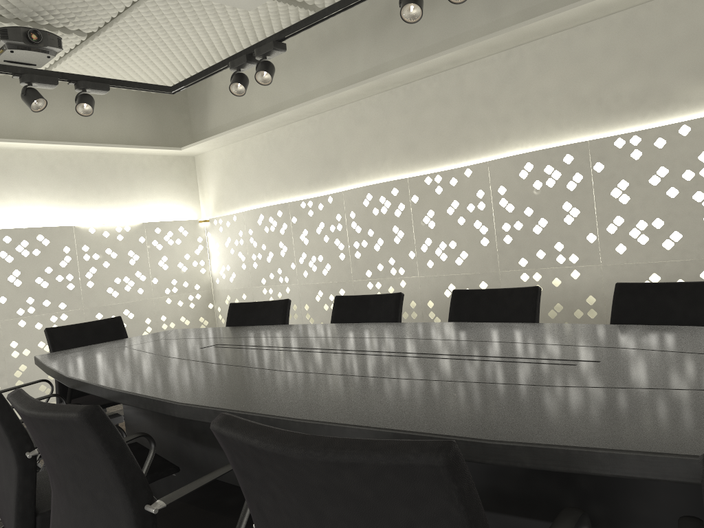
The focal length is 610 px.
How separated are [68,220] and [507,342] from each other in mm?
4127

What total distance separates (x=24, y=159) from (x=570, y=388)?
4.64 m

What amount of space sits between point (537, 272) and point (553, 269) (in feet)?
0.44

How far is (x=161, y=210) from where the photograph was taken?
17.9ft

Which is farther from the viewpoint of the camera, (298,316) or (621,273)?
(298,316)

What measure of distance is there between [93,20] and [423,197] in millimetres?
2250

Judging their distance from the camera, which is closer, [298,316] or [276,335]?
[276,335]

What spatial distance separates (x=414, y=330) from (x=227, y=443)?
1444 mm

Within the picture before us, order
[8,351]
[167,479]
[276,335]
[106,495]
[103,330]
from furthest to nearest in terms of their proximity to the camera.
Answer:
[8,351], [103,330], [276,335], [167,479], [106,495]

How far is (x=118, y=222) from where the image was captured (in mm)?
5166

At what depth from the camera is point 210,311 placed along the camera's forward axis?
5.60 m

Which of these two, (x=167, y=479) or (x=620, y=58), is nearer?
(x=167, y=479)

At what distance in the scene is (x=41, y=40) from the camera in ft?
11.0

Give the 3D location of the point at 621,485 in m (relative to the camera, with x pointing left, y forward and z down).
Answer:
(-0.51, 1.16, 0.42)

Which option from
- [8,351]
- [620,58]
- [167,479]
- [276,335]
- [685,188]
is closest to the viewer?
[167,479]

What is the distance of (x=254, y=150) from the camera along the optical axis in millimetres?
5137

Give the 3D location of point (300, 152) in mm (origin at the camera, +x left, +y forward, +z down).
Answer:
(399, 4752, -871)

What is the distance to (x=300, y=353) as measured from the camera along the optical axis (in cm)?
206

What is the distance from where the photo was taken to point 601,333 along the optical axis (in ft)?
5.91

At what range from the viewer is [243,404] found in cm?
141

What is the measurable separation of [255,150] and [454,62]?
2086 millimetres

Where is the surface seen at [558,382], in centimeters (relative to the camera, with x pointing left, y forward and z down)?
(-44, 129, 25)

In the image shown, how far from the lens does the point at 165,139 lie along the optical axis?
5.54 meters
